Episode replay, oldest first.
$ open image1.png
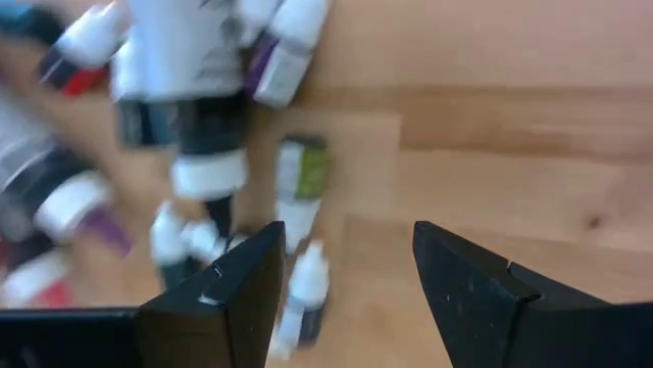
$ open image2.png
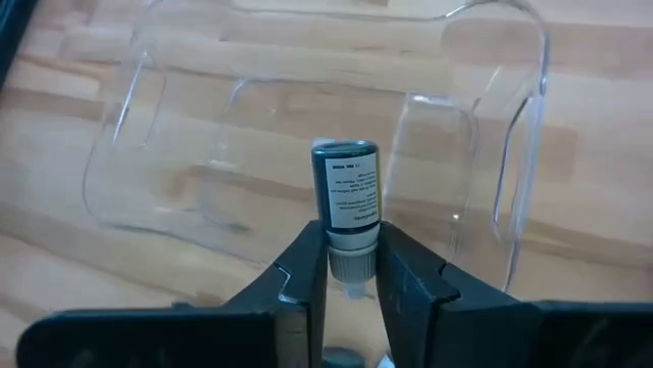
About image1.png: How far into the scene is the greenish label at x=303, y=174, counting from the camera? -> ~0.132 meters
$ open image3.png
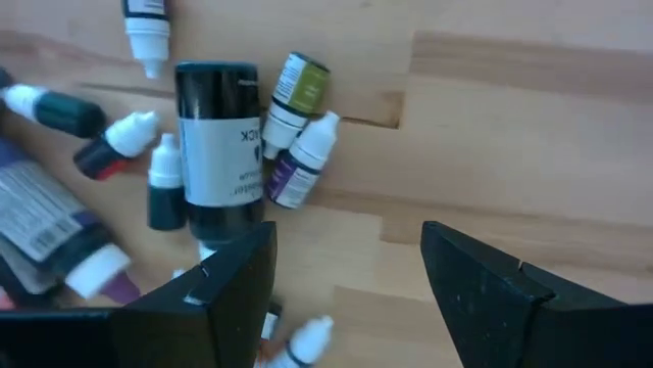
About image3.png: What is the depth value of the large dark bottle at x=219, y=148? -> ~0.136 meters
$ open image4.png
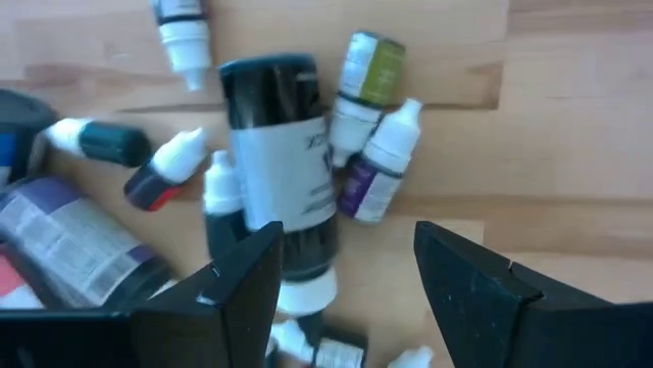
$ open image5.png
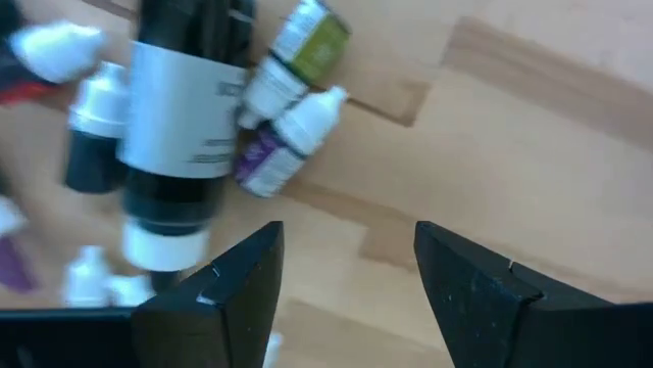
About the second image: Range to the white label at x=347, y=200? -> ~0.091 meters
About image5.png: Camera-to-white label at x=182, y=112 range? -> ~0.099 meters
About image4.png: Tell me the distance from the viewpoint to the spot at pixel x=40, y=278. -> ~0.155 meters
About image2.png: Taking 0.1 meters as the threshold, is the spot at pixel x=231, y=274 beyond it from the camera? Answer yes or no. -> yes
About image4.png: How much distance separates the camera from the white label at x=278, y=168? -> ~0.112 meters
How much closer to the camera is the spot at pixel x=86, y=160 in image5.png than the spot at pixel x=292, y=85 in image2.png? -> 0.191 meters
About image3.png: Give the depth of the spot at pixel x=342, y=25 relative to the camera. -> ~0.147 meters
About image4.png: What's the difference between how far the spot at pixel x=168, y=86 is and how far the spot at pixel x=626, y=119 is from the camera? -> ~0.036 meters
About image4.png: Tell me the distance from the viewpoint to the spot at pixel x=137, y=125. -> ~0.158 meters
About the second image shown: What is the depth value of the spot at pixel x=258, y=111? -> ~0.315 meters
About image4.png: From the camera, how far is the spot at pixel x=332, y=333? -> ~0.153 meters
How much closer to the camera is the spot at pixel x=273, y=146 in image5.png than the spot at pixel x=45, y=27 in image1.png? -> 0.027 meters
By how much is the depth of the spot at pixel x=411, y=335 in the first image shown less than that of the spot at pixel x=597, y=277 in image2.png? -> 0.072 meters
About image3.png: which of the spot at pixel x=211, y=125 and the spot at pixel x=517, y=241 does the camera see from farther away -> the spot at pixel x=517, y=241
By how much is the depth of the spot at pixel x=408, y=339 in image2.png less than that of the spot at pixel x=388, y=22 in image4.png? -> 0.048 meters
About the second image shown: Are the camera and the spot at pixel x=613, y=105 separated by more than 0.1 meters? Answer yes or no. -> yes
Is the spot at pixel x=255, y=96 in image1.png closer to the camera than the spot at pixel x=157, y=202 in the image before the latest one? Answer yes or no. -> yes
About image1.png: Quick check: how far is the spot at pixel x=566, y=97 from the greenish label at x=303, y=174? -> ~0.096 meters
